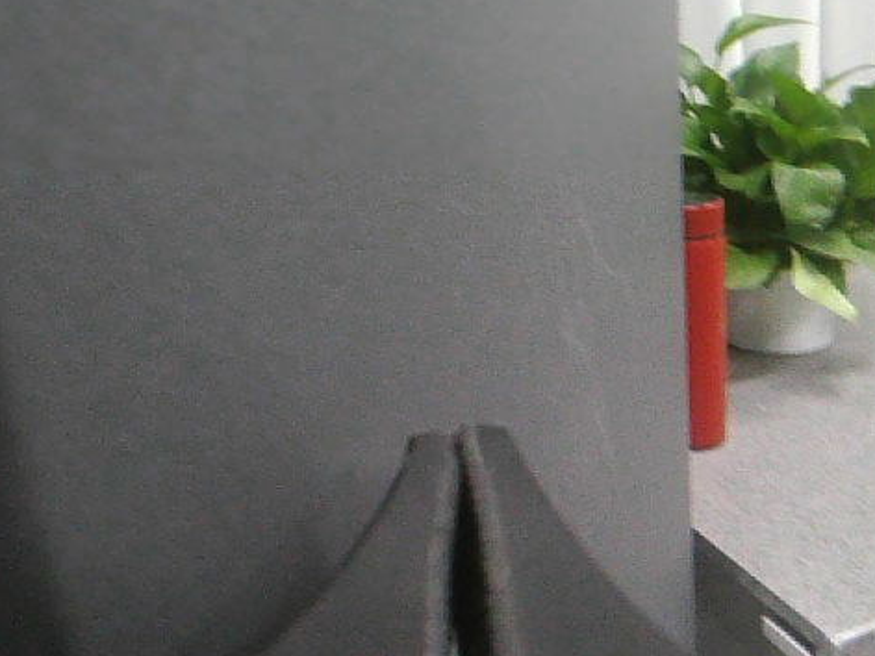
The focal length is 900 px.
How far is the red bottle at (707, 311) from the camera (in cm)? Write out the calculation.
Real size: about 23.5 cm
Endpoints: (704, 201), (711, 447)
Size in the image = sqrt((711 - 704)^2 + (447 - 201)^2) = 246 px
Depth = focal length * real size / size in the image = 900 * 23.5 / 246 = 86.0 cm
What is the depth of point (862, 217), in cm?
98.9
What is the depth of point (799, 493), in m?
0.76
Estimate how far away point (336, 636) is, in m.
0.07
